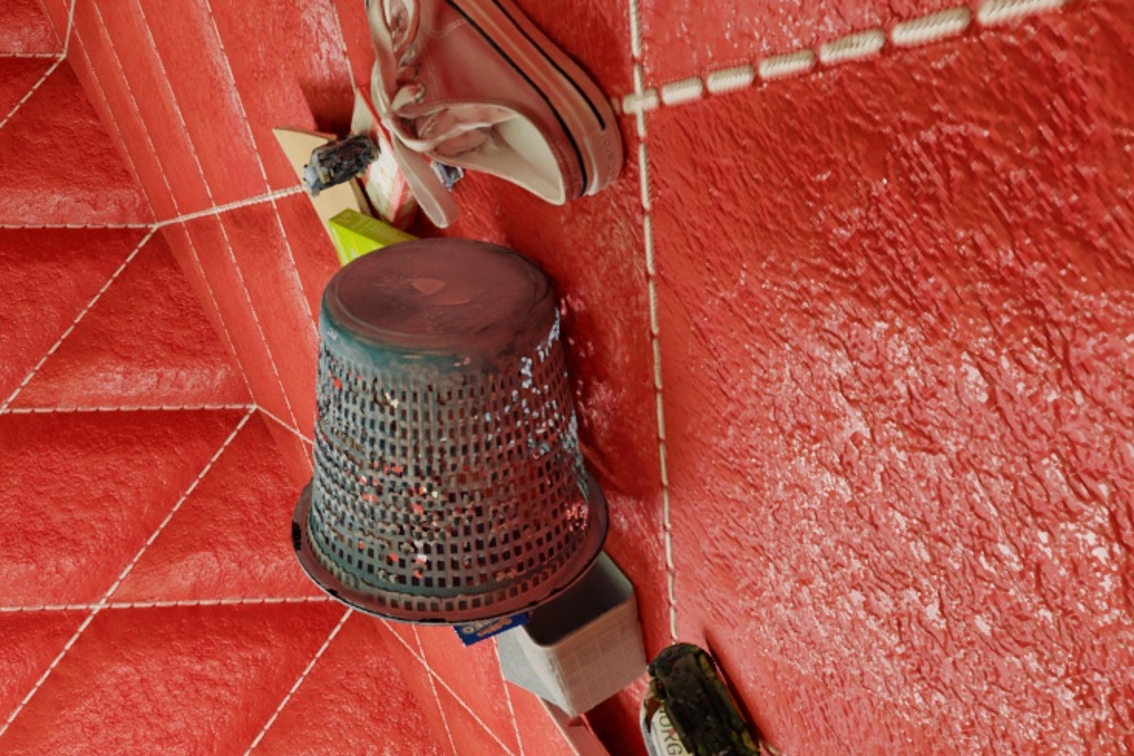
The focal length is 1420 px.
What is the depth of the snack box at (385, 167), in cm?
110.4
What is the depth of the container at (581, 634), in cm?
113.8
